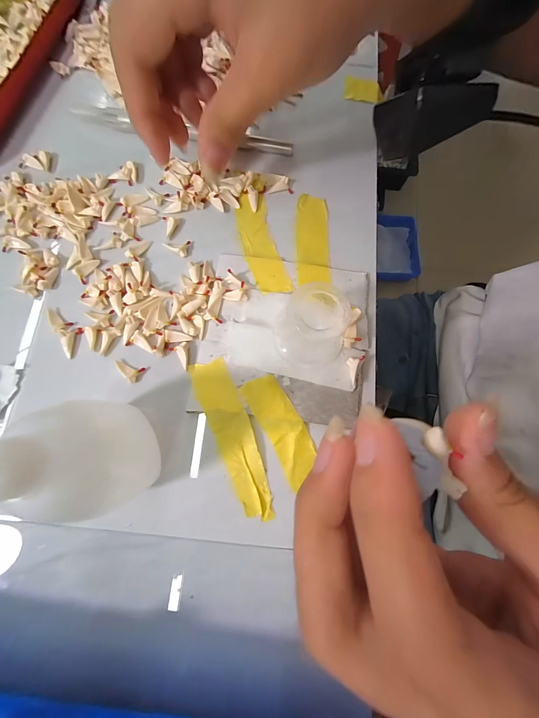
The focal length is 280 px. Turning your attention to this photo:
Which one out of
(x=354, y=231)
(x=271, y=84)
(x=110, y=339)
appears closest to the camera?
(x=271, y=84)

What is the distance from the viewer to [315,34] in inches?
4.26

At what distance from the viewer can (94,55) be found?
202 millimetres

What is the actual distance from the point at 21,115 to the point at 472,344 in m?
0.415

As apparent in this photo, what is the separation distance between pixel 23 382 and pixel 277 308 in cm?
14.3

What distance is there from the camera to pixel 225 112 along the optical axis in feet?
0.436

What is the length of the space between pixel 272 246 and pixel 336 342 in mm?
73

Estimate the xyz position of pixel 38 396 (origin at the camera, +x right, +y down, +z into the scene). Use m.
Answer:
(-0.122, 0.020, 0.150)

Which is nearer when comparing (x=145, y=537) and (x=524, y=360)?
(x=145, y=537)

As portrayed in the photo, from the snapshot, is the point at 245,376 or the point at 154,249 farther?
the point at 154,249

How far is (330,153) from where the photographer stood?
19.4cm

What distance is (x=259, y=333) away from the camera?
6.10 inches

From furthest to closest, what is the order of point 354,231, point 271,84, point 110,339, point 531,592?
point 354,231 > point 110,339 > point 271,84 > point 531,592

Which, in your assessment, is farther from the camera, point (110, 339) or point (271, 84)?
point (110, 339)

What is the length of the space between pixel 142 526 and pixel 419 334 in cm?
32.8

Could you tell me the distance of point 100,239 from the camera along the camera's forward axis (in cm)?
17.4

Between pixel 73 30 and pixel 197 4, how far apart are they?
0.199 meters

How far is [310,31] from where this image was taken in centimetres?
10.7

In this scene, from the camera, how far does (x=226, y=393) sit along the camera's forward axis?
0.149 meters

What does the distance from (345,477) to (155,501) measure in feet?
0.353

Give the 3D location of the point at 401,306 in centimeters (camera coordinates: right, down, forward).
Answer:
(17.7, -7.0, 37.8)

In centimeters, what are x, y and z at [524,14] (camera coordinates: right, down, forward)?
(11.7, -15.8, 13.0)

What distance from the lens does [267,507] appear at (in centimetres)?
13.9
